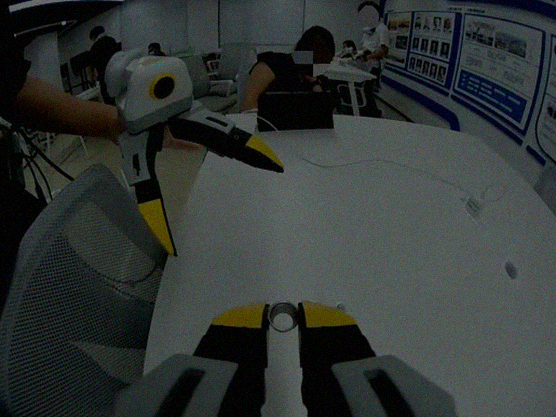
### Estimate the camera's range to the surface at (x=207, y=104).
1.988 m

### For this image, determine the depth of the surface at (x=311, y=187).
0.421 m

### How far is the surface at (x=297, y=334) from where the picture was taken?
0.226 m

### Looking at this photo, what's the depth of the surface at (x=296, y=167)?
0.472 m

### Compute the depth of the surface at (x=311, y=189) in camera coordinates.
0.416 m

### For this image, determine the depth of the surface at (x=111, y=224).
0.242 m

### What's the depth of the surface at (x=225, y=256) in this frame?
0.304 m

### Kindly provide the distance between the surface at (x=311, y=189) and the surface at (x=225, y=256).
0.203 m

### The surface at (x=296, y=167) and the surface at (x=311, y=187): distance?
0.073 m

